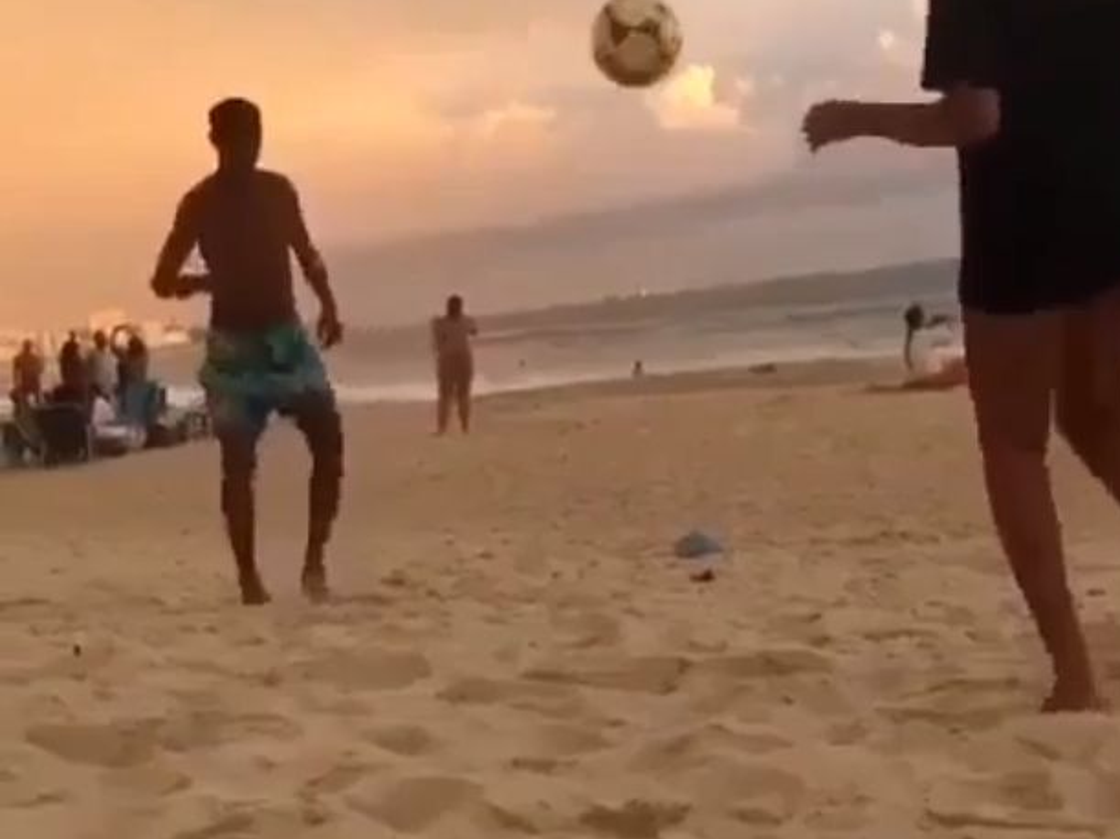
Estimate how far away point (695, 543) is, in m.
8.203
